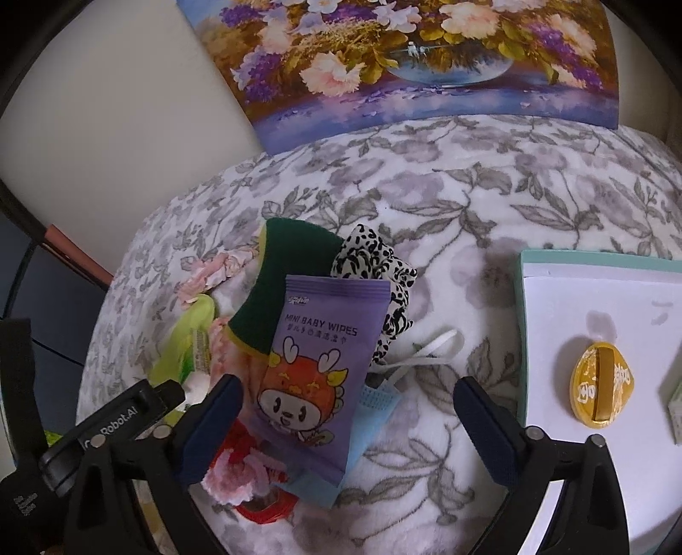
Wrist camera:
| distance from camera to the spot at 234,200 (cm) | 35.2 |
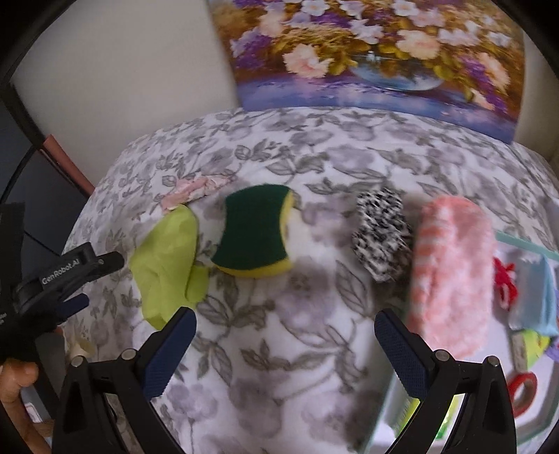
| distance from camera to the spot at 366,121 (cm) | 29.3 |
